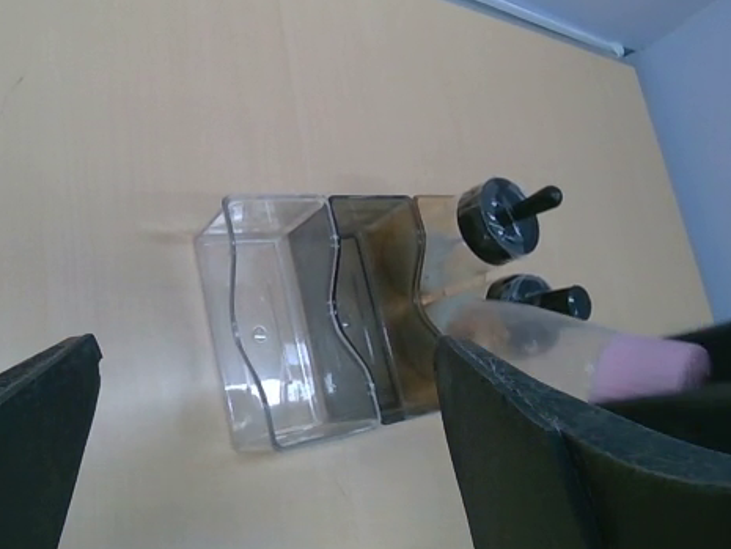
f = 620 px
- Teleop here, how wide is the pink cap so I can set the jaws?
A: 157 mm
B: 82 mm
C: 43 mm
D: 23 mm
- D
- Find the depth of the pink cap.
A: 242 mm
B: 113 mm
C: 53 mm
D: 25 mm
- A
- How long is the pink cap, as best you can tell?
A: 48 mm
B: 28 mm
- A
